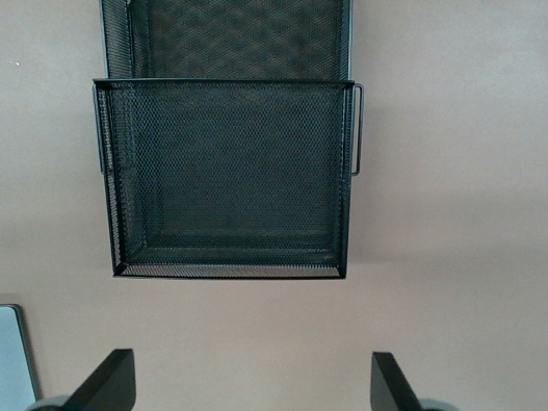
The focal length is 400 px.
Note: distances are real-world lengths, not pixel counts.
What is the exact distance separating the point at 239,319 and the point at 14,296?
0.34 meters

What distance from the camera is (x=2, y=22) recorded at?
517mm

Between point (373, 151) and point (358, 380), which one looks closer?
point (373, 151)

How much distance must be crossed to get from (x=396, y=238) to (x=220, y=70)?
32.8cm

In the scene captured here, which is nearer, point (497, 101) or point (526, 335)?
point (497, 101)

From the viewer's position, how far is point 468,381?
23.83 inches

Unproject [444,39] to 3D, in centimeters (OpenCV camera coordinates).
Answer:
(21.6, -21.1, 50.5)

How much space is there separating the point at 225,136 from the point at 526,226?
17.15 inches

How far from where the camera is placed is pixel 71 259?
0.58 meters

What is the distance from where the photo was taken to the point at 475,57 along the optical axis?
509 mm

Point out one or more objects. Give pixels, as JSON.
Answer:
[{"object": "mesh tray", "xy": [227, 172]}]

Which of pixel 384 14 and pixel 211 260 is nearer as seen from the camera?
pixel 211 260

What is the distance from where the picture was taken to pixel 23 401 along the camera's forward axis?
0.63m

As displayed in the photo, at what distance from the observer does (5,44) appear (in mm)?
523

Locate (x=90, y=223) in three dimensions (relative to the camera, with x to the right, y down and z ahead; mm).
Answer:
(-257, 25, 570)

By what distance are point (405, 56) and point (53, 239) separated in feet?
1.77

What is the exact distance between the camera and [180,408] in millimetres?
631

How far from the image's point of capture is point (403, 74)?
0.52 metres
